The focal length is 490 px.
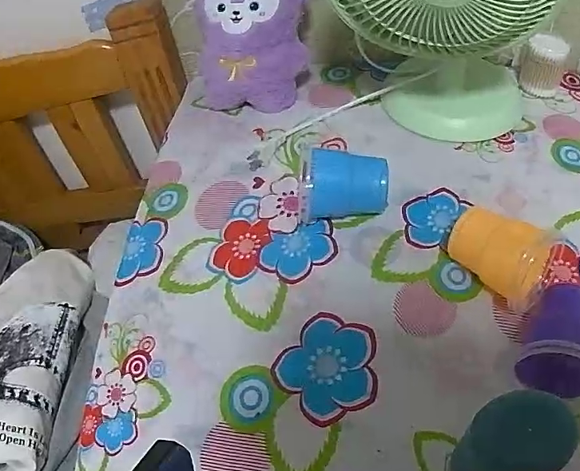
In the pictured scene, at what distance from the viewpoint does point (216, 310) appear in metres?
0.44

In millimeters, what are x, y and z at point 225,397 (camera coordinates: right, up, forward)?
(-56, -130, 384)

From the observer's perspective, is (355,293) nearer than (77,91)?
Yes

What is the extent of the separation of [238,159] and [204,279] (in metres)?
0.16

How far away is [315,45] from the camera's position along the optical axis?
643 millimetres

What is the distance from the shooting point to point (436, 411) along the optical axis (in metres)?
0.34

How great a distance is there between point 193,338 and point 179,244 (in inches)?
4.35

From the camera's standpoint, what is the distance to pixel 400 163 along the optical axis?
1.696 ft

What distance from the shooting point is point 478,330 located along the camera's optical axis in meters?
0.38

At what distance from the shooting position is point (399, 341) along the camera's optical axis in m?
0.39

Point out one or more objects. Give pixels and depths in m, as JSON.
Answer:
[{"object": "blue cup", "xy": [347, 184], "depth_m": 0.441}, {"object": "purple plush toy", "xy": [250, 20], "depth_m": 0.527}, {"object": "purple cup", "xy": [562, 341], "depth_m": 0.288}, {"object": "orange cup", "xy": [498, 247], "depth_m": 0.363}, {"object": "dark green cup", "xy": [514, 447], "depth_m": 0.222}, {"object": "wooden chair", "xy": [14, 132], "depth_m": 0.736}]

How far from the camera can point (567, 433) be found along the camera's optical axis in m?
0.22

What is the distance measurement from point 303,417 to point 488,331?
16.8 centimetres

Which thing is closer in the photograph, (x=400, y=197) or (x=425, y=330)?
(x=425, y=330)

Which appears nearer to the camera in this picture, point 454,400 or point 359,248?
point 454,400

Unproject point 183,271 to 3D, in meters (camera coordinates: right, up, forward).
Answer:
(-0.105, -0.033, 0.473)

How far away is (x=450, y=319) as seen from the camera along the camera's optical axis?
392 mm

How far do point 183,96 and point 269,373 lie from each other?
1.419ft
